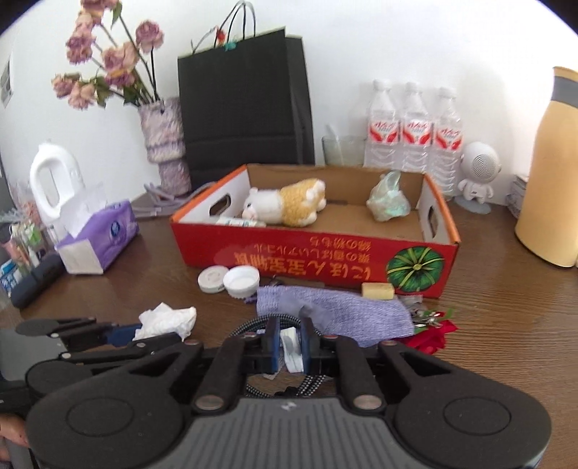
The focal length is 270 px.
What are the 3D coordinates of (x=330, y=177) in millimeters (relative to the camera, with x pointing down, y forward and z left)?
(-139, 435, -68)

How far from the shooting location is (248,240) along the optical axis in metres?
0.281

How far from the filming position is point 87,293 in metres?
0.314

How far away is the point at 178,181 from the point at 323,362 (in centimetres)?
59.8

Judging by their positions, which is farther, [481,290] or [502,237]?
[502,237]

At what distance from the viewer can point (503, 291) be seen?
247 millimetres

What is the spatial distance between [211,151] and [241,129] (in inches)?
3.34

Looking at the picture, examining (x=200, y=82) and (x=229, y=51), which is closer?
(x=229, y=51)

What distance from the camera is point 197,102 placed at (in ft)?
1.444

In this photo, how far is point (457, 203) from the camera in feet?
1.446

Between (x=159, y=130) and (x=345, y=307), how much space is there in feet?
1.766

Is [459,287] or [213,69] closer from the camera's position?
[459,287]

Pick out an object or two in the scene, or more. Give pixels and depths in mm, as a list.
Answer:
- red cardboard box [307,253]: 269 mm
- pale green bag [388,202]: 364 mm
- purple cloth [336,307]: 216 mm
- yellow block [378,290]: 249 mm
- small white packet [292,348]: 126 mm
- white speaker [477,170]: 379 mm

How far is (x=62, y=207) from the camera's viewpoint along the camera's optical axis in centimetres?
29.6

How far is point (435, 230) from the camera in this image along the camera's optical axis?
30.0 centimetres

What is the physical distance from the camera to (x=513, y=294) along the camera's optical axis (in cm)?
23.9

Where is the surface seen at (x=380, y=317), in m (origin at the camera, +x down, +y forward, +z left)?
(0.044, 0.197, -0.070)

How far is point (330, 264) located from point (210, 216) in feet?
0.694
